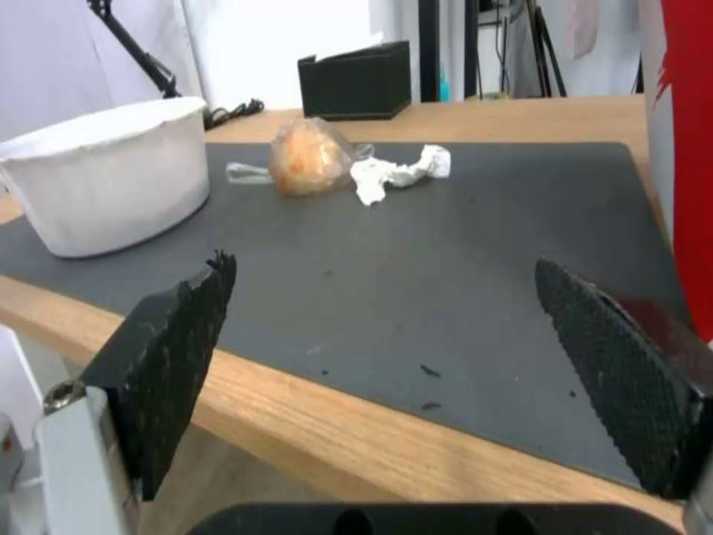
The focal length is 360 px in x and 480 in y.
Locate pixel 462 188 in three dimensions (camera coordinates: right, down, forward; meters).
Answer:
(0.113, -0.064, 0.393)

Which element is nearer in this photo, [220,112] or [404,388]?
[404,388]

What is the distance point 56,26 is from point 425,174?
3.876 feet

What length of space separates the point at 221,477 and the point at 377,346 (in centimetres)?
104.8

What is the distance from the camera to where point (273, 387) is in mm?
221

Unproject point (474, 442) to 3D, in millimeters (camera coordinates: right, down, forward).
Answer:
(57, 65, 178)

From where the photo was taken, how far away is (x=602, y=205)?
327 mm

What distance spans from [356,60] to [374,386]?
59.0 centimetres

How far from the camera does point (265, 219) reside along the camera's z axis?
396mm

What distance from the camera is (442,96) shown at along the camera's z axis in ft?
3.14

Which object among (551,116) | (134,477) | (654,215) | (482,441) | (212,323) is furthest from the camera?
(551,116)

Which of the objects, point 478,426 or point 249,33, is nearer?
point 478,426

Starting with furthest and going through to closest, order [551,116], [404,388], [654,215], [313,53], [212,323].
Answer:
[313,53]
[551,116]
[654,215]
[404,388]
[212,323]

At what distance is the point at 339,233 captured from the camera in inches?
13.88

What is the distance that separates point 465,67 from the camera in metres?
1.34

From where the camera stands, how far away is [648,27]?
0.20 meters

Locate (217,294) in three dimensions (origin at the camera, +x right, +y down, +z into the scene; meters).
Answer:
(-0.042, 0.006, 0.107)

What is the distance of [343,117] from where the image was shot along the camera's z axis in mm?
744

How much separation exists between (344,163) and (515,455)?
1.025 ft

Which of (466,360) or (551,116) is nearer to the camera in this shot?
(466,360)

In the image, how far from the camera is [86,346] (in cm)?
28.0

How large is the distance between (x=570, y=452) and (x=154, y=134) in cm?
40.5

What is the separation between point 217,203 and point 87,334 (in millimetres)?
191
